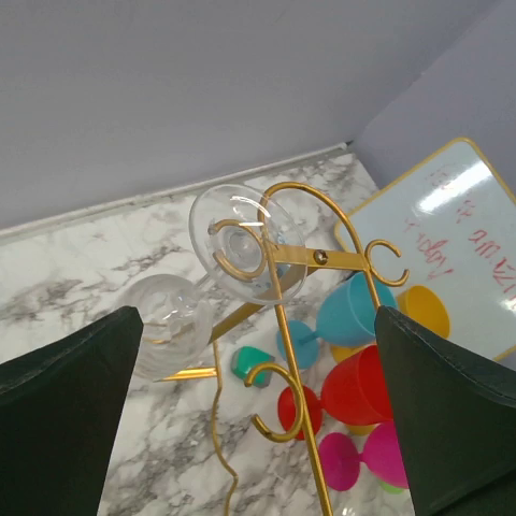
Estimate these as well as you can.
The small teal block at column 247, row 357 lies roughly 0.42 metres from the fingertips.
